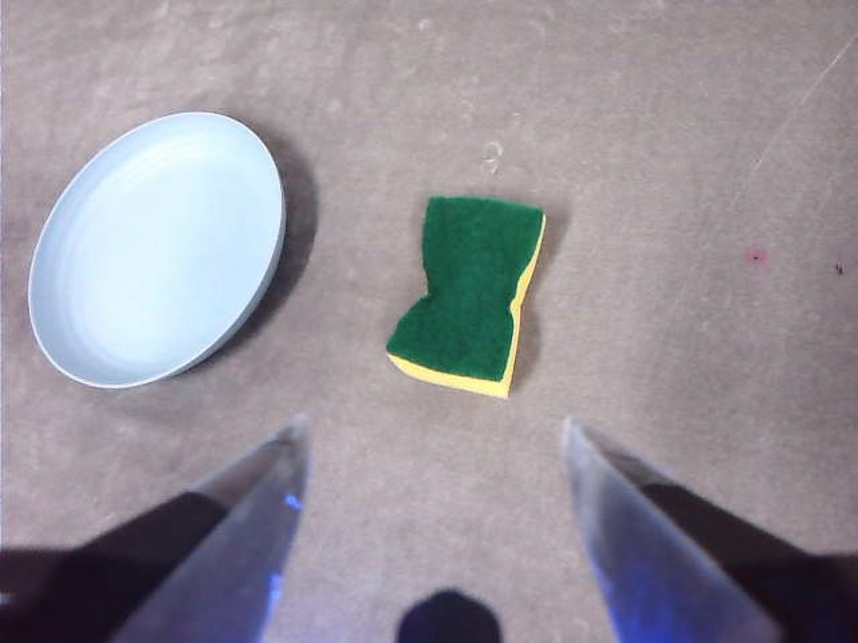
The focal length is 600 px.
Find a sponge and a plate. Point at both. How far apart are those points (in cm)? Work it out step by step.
Sponge: at (453, 340), depth: about 31.0 cm
Plate: at (156, 255), depth: about 42.4 cm
Offset across the image: about 21.3 cm
Depth offset = 42.4 - 31.0 = 11.4 cm
Total distance = sqrt(offset across the image^2 + depth offset^2) = sqrt(21.3^2 + 11.4^2) = 24.2 cm
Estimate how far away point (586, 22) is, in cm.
38.9
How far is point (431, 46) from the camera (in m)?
0.422
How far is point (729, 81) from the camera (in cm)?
34.7
